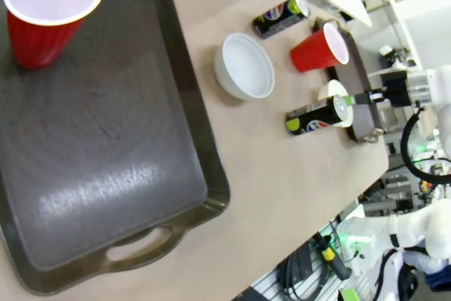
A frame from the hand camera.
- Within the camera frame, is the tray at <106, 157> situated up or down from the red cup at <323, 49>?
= down
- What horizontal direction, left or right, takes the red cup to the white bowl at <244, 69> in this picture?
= left
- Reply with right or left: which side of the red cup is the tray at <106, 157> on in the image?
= left
